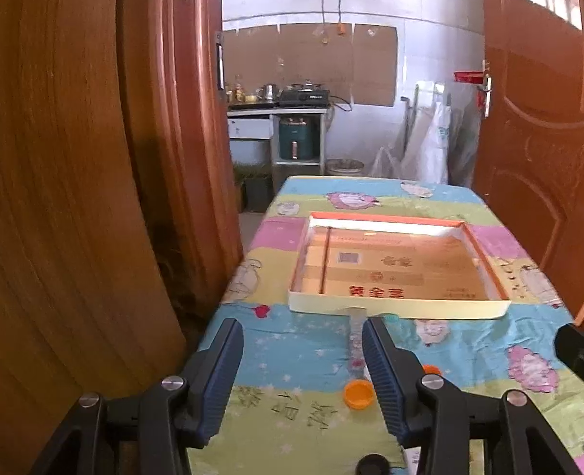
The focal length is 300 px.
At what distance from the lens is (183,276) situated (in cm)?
32.6

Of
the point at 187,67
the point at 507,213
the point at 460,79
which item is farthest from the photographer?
the point at 460,79

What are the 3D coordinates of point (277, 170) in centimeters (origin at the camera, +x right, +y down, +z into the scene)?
(-9.9, -45.4, 198.7)

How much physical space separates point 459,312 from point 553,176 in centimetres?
65.1

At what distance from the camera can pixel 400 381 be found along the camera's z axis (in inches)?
2.99

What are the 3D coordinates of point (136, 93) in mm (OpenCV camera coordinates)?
(-159, -147, 247)

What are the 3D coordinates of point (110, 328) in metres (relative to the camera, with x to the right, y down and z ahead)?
(-0.150, 0.073, 0.202)

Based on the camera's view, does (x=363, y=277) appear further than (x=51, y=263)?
Yes

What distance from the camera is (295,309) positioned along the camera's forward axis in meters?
0.364

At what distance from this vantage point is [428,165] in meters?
1.486

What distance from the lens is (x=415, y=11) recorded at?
160.9 centimetres

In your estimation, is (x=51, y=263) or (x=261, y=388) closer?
(x=51, y=263)

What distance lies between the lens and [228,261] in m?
0.428

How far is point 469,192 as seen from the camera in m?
0.730

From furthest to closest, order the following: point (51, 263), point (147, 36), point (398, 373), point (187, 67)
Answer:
point (187, 67)
point (147, 36)
point (51, 263)
point (398, 373)

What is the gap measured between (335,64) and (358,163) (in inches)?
31.24

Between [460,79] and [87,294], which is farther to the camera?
[460,79]

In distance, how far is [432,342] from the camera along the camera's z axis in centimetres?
30.4

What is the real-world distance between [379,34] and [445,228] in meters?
2.001

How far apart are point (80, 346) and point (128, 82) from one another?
24.9 centimetres

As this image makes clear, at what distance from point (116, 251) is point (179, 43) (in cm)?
21.7

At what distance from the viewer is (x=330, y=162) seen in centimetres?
218.4

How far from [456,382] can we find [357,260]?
0.785ft
